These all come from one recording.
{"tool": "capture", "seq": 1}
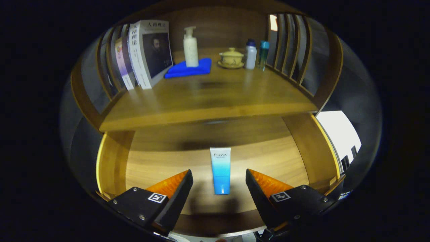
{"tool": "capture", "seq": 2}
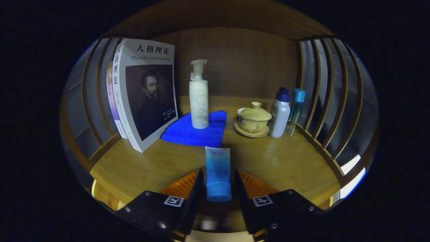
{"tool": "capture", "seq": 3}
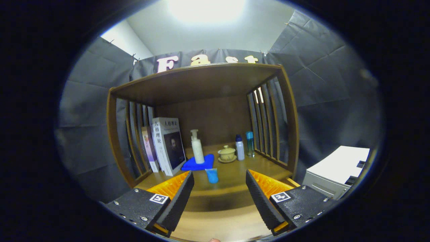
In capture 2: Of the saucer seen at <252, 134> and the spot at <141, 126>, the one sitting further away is the saucer seen at <252, 134>.
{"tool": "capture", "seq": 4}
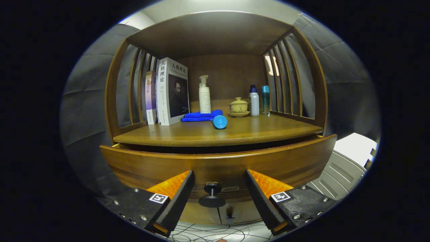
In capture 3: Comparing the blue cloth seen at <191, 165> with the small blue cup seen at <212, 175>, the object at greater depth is the blue cloth.
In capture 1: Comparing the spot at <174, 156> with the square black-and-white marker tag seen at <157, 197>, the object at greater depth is the spot at <174, 156>.
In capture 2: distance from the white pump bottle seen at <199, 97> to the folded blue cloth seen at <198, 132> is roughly 8 centimetres
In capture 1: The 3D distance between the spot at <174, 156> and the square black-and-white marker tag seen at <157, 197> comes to 18 centimetres.
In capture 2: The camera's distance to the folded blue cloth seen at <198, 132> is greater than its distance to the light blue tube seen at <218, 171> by 10 centimetres.
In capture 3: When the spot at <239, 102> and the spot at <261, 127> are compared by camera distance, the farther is the spot at <239, 102>.
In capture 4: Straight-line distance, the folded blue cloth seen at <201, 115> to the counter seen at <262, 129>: 22 centimetres.
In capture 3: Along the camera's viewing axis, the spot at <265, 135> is 43 centimetres out.
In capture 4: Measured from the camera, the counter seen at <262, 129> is 23 centimetres away.
